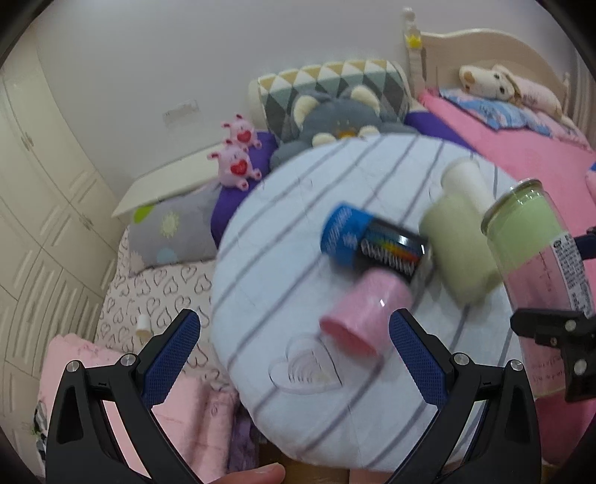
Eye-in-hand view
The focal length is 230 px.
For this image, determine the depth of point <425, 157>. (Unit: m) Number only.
0.354

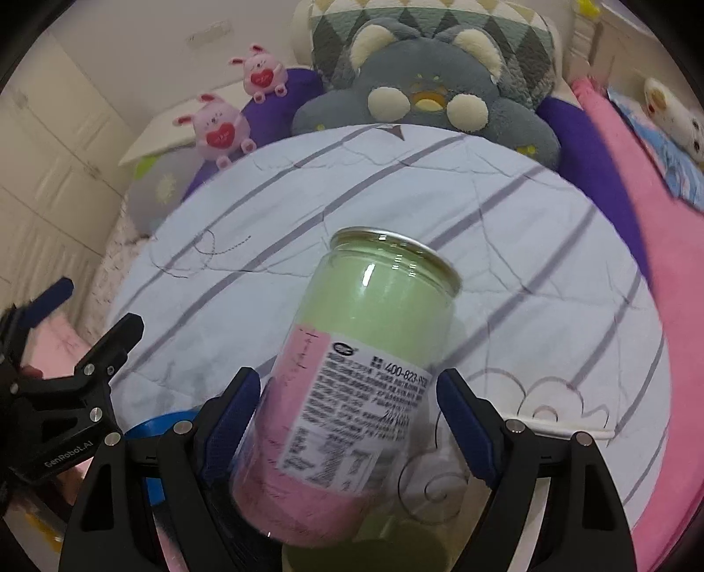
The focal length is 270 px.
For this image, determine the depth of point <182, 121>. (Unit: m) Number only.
0.346

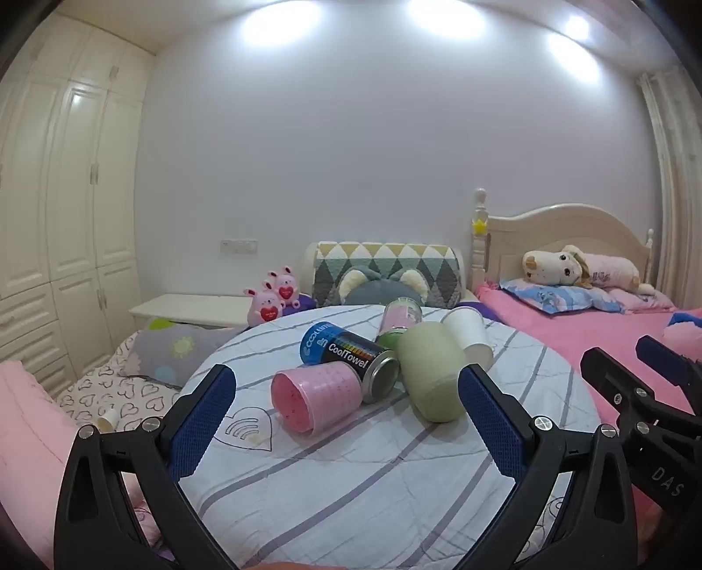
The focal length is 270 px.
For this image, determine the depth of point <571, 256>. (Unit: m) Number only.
1.007

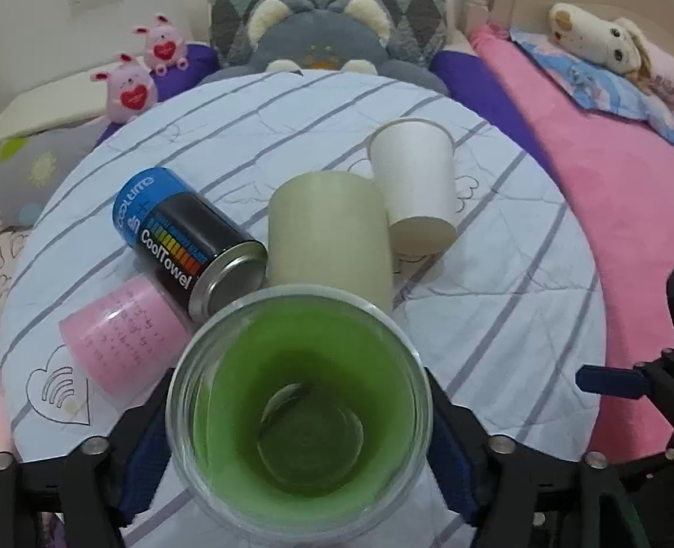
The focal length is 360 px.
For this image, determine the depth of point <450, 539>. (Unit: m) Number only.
0.159

